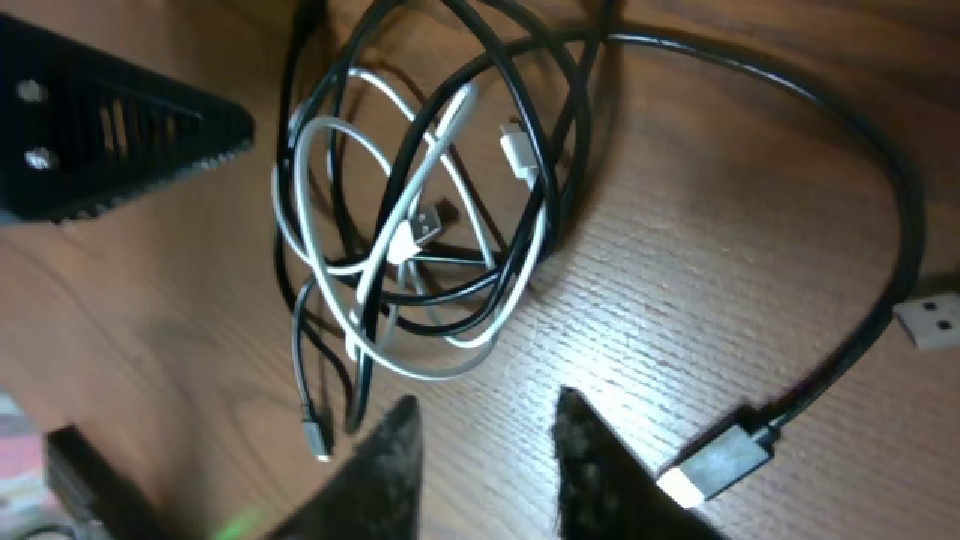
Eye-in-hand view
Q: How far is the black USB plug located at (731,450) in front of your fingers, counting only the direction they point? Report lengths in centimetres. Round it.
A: 4 cm
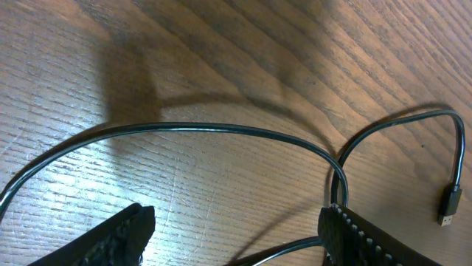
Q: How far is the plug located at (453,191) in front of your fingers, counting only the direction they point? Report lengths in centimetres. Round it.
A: 11 cm
